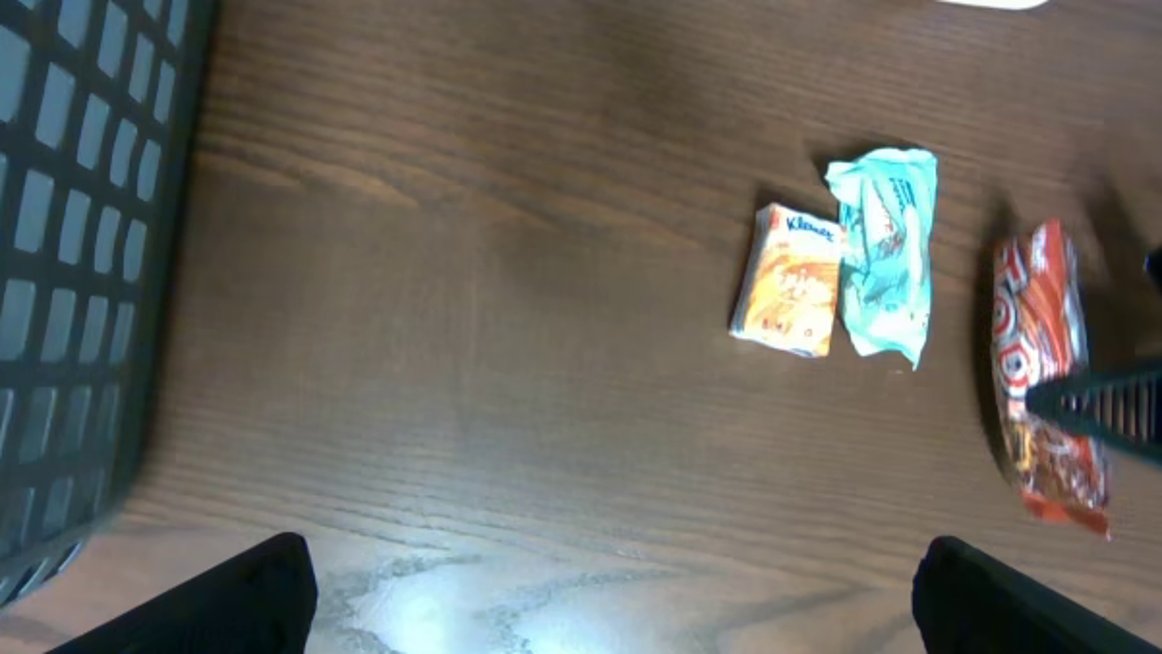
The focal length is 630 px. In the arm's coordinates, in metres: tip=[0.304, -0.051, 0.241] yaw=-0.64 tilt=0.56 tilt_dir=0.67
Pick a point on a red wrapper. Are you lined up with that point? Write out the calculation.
Red wrapper: pixel (1058, 465)
Where the gripper would land: (537, 449)
Error right in the picture ~ 0.288 m
Error up in the picture ~ -0.007 m
Picture right, in the arm's axes = (cos(yaw), sin(yaw)) = (cos(-0.64), sin(-0.64)) = (0.802, -0.597)
Picture up, in the arm's axes = (-sin(yaw), cos(yaw)) = (0.597, 0.802)
Move = error right * picture right + error up * picture up = 0.288 * (0.802, -0.597) + (-0.007) * (0.597, 0.802) = (0.227, -0.178) m
Goal = tip + move = (0.304, -0.051) + (0.227, -0.178) = (0.531, -0.229) m
Distance to move = sqrt(0.227**2 + (-0.178)**2) = 0.288 m
Lined up (within 0.02 m)? 0.288 >= 0.02, so no
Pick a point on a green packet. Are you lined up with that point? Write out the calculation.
Green packet: pixel (882, 184)
Where the gripper would land: (537, 449)
Error right in the picture ~ 0.179 m
Error up in the picture ~ 0.143 m
Picture right, in the arm's axes = (cos(yaw), sin(yaw)) = (cos(-0.64), sin(-0.64)) = (0.802, -0.597)
Picture up, in the arm's axes = (-sin(yaw), cos(yaw)) = (0.597, 0.802)
Move = error right * picture right + error up * picture up = 0.179 * (0.802, -0.597) + 0.143 * (0.597, 0.802) = (0.229, 0.008) m
Goal = tip + move = (0.304, -0.051) + (0.229, 0.008) = (0.533, -0.043) m
Distance to move = sqrt(0.229**2 + 0.008**2) = 0.229 m
Lined up (within 0.02 m)? 0.229 >= 0.02, so no
